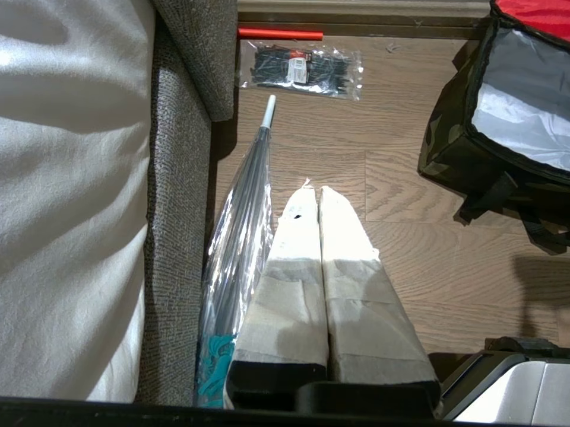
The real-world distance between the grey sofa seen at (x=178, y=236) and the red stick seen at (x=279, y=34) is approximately 48.8 cm.
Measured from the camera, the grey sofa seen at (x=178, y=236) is 39.4 cm away.
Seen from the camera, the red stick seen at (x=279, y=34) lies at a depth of 71.2 cm.
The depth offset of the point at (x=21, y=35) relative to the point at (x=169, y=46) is -18.6 cm.
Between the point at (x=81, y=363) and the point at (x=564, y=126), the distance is 82.9 cm.
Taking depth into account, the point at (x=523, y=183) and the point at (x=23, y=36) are 61.1 cm apart.
